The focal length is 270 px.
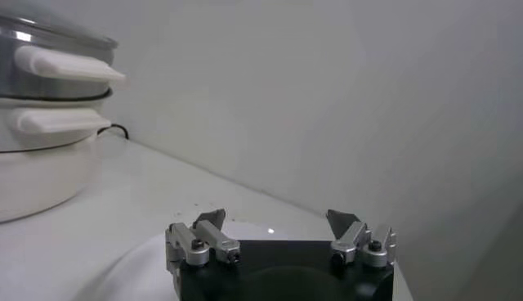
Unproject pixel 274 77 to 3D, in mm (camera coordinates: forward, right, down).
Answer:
(539, 19, -150)

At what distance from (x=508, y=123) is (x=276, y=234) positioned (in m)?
0.437

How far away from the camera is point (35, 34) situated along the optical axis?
0.242 m

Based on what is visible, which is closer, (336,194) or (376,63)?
(376,63)

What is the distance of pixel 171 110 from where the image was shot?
0.610 m

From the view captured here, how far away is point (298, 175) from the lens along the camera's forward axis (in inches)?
22.23

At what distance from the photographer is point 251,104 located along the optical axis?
1.838 ft

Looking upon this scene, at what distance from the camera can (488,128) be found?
459mm

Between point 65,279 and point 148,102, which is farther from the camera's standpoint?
point 148,102

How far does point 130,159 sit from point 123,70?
0.739 ft

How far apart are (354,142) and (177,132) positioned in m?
0.388

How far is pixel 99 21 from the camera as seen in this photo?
0.612 meters

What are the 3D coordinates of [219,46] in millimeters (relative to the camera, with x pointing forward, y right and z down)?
(557, -94, -220)

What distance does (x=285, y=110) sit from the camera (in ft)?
1.789

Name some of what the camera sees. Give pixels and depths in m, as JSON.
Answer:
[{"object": "steamer", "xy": [41, 156], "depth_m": 0.285}]

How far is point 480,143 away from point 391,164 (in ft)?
0.490

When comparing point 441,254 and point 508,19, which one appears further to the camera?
point 441,254

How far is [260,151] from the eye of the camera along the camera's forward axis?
1.887ft
